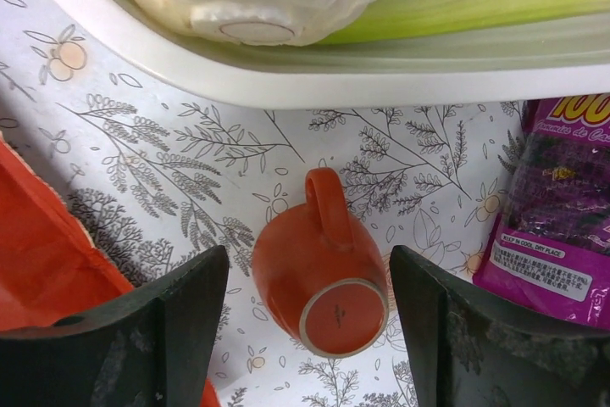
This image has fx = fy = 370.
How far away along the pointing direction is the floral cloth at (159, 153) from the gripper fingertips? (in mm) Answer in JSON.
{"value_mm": 41}
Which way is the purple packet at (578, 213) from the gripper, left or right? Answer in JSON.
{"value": "right"}
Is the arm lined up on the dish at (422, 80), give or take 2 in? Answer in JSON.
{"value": false}
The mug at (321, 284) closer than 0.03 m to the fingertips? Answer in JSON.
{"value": true}
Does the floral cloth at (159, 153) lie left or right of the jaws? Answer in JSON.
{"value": "left"}
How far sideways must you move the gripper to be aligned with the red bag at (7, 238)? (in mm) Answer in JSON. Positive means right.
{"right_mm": -119}
